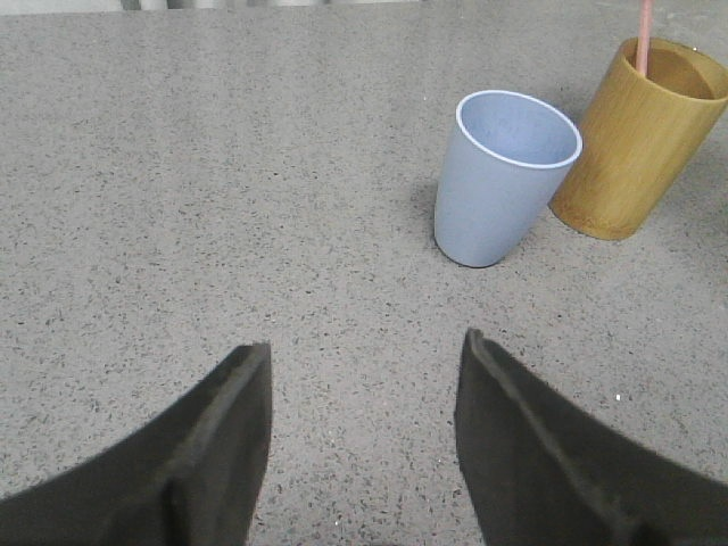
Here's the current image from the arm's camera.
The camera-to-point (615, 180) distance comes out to 40 cm.
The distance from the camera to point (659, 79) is 42 cm.
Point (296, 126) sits 48 cm from the camera.
